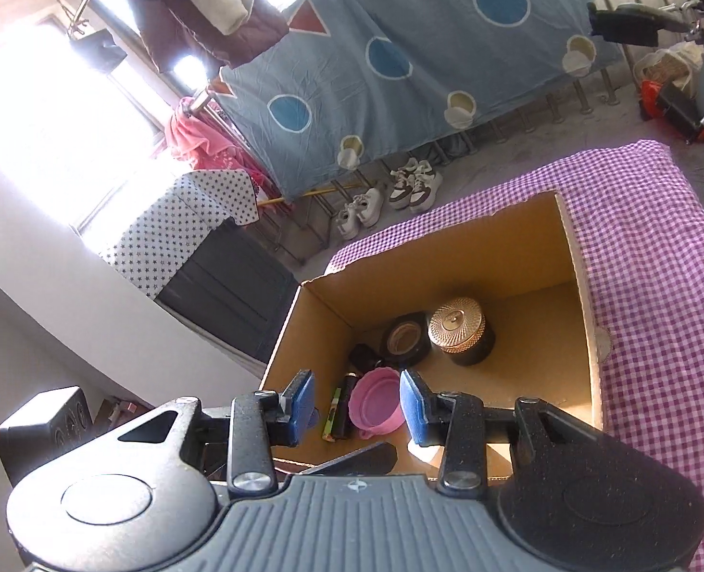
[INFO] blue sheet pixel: (408, 59)
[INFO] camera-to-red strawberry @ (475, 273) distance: Not found.
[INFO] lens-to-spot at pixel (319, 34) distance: 115.0 centimeters.
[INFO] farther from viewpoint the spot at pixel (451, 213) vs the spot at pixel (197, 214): The spot at pixel (197, 214).
